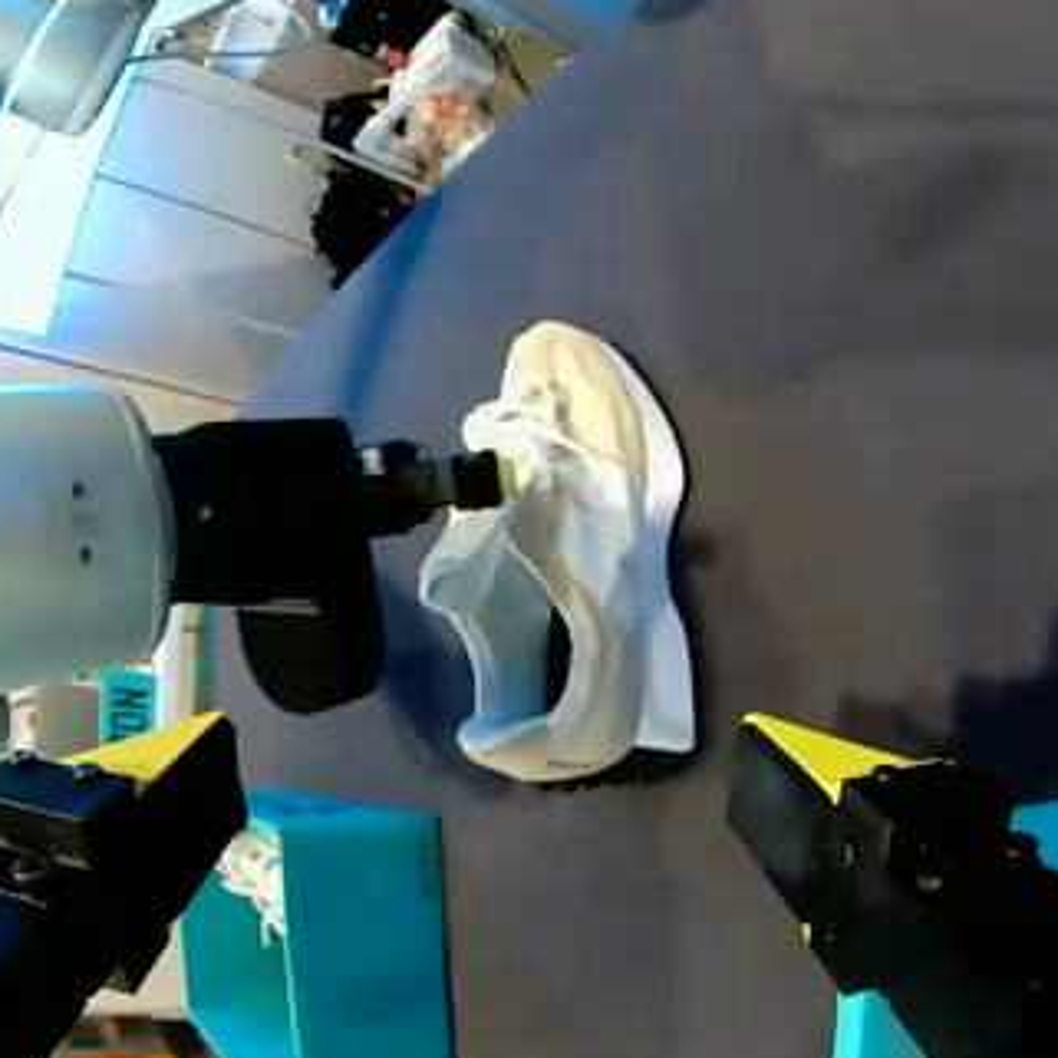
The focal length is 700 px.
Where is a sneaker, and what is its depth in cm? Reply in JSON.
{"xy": [581, 552], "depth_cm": 34.6}
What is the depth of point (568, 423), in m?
0.397
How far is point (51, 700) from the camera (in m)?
1.549
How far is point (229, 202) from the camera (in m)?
2.559
